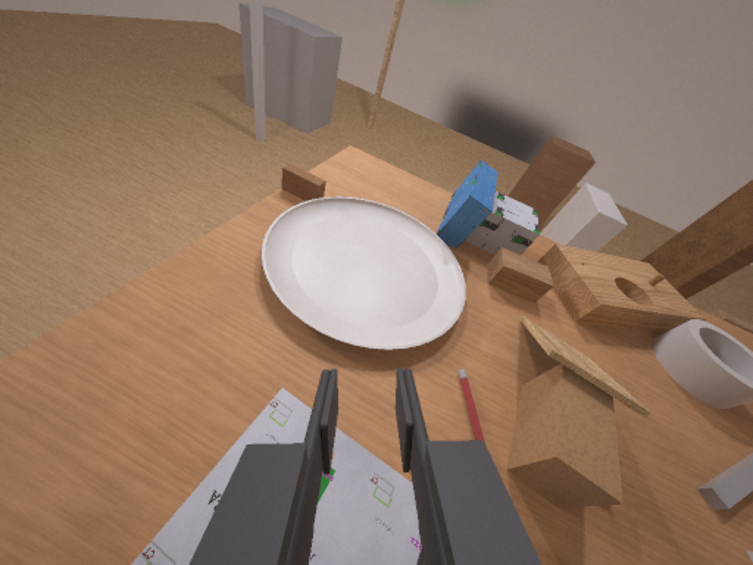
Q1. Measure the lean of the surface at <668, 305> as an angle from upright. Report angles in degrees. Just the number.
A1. 90

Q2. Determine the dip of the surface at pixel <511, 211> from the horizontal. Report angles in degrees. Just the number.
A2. 0

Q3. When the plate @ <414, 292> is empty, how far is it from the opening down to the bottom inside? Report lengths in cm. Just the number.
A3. 1.3

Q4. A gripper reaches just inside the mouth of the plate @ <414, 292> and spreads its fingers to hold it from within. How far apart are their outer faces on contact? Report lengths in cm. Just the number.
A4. 23.3

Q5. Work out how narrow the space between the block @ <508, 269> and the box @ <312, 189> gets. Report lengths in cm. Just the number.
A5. 25.8

